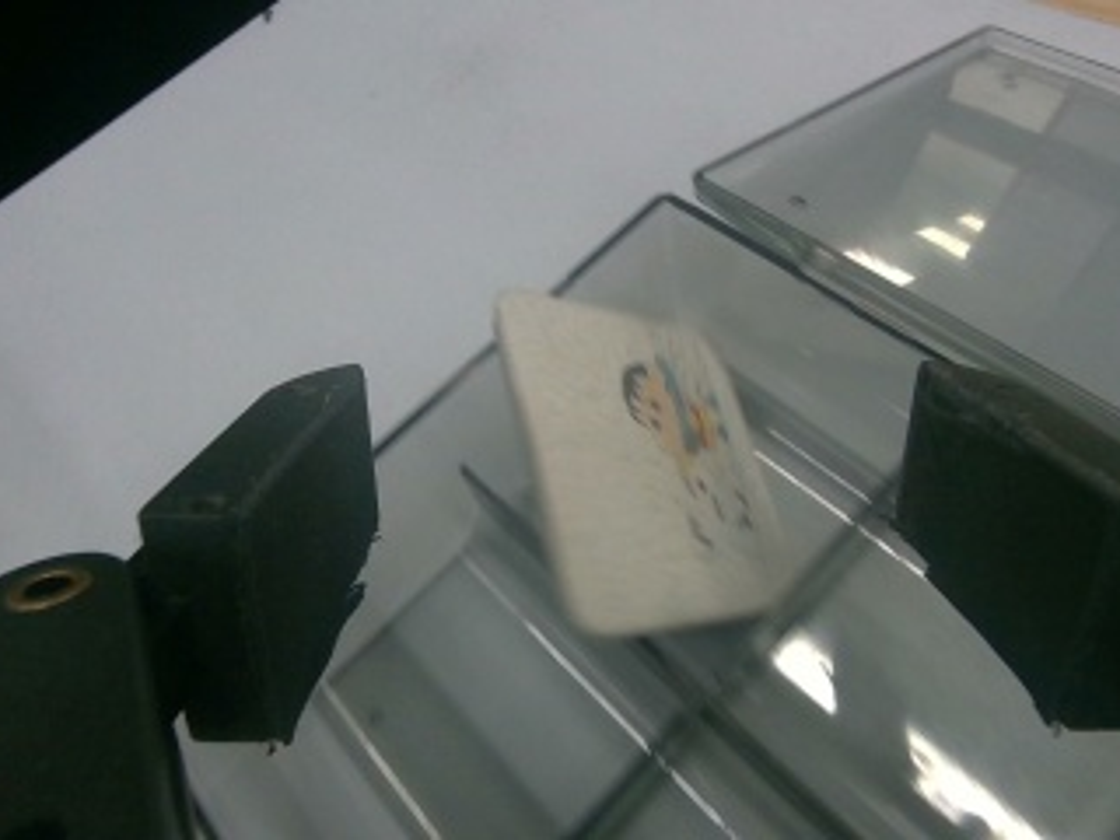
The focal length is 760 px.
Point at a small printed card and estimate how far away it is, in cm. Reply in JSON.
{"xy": [663, 544], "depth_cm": 12.3}
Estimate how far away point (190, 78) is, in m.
0.28
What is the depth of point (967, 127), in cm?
19.8
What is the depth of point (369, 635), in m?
0.16
